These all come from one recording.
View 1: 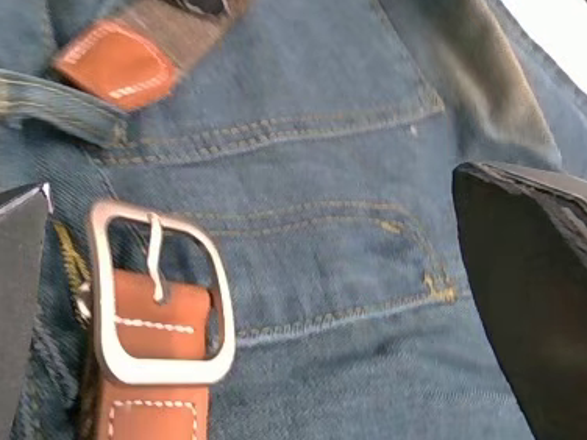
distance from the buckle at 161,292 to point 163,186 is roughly 4.6 cm
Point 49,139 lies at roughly 16.8 cm from the camera.
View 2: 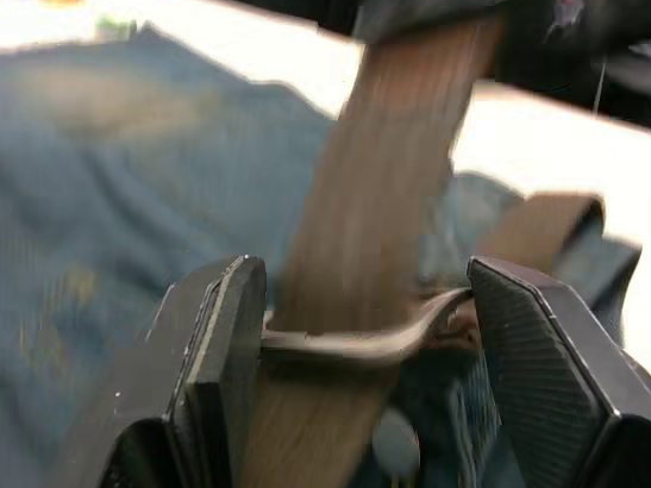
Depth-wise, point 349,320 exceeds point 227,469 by 4.4 cm.
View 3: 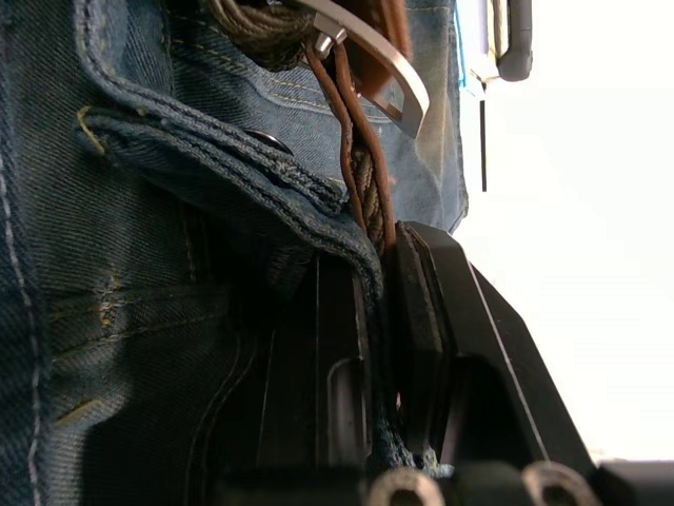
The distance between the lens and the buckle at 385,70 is 7.9 cm.
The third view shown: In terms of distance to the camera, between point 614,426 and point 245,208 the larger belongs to point 614,426.
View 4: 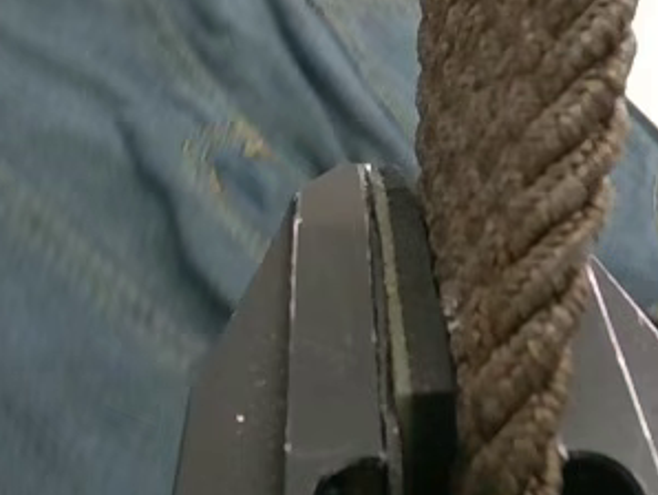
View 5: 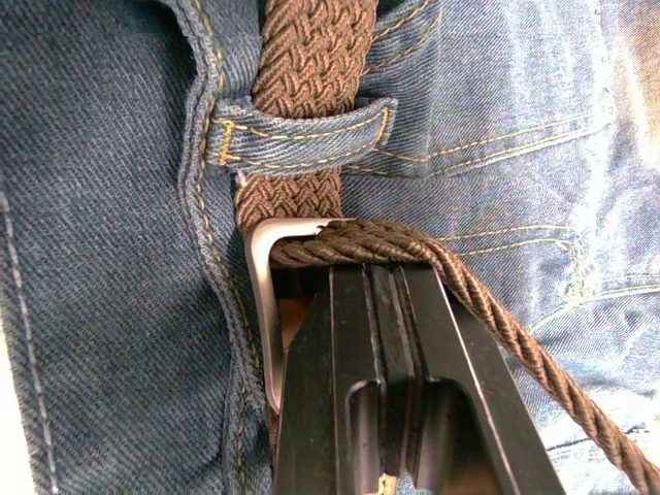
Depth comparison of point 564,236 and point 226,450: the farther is point 564,236.
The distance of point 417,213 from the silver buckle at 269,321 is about 6.7 cm.
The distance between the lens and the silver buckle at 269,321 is 8.1 cm.
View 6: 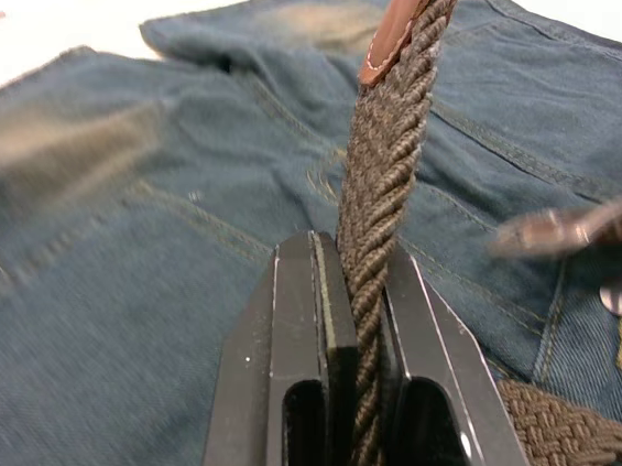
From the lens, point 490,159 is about 23.9 cm away.
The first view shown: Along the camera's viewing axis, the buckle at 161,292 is 15.4 cm out.
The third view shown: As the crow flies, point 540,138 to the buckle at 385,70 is 65.3 cm.
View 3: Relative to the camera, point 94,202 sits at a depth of 8.2 cm.
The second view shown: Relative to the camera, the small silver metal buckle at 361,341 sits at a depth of 9.9 cm.
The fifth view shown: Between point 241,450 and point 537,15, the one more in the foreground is point 241,450.
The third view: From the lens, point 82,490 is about 7.9 cm away.
